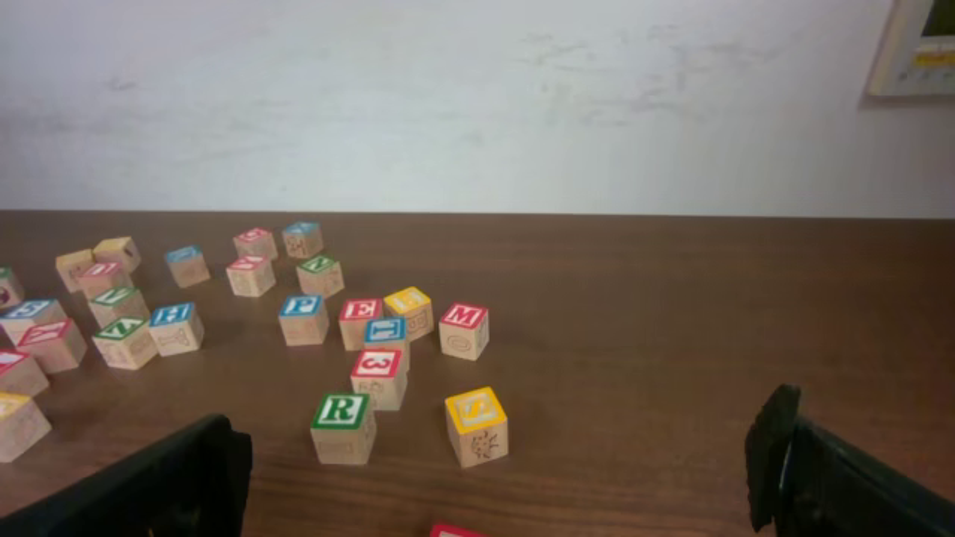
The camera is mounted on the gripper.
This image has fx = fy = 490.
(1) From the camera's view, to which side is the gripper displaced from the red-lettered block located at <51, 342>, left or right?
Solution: Right
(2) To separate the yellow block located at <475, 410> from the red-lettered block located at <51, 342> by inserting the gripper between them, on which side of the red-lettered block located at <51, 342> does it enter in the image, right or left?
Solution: Right
